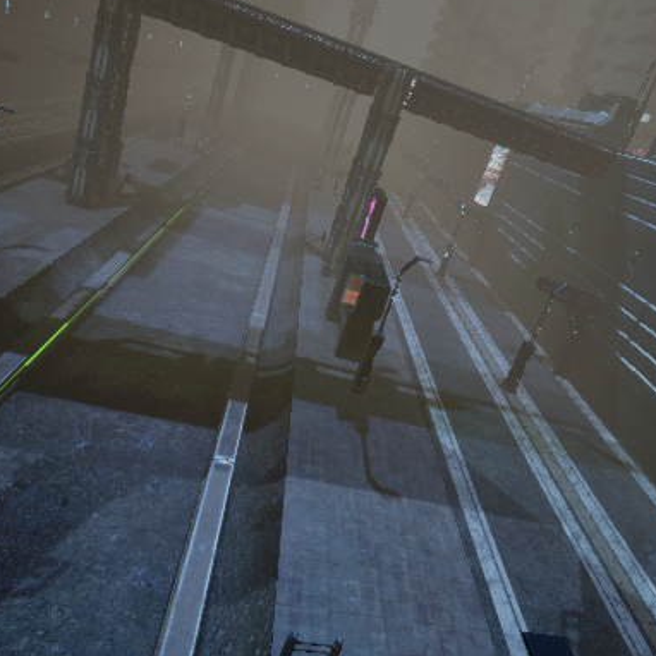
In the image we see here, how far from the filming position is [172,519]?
15.1 m

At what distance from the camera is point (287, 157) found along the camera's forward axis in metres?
73.3

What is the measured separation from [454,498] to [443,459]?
1890 millimetres

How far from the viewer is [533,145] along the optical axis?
27.8m

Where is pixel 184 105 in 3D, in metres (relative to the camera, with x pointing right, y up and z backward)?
(-19.94, 31.83, -78.59)

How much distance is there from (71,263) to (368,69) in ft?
53.6

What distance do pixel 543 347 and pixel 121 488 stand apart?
24.6m

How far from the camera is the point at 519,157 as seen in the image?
135 feet

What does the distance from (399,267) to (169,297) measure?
17.3m

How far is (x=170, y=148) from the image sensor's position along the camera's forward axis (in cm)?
4974

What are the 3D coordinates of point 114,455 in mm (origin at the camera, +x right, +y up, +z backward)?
(-5743, -3408, -16543)

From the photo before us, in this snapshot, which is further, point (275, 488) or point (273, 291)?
point (273, 291)

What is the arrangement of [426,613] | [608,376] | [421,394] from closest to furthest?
[426,613], [421,394], [608,376]

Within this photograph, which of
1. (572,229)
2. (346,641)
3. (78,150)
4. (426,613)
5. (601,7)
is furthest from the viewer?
(601,7)

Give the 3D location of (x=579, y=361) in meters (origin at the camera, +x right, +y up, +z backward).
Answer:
(13.33, -1.73, -27.79)

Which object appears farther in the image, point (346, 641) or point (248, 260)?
point (248, 260)

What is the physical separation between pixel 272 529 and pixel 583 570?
8.92 m

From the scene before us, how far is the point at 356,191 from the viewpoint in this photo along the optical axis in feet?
96.2

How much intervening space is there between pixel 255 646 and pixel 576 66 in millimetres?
75495

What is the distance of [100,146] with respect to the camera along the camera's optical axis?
3082 cm

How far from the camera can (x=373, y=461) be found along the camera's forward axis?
57.6ft

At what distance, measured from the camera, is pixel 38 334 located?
19416 millimetres

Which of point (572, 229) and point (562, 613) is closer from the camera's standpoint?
point (562, 613)
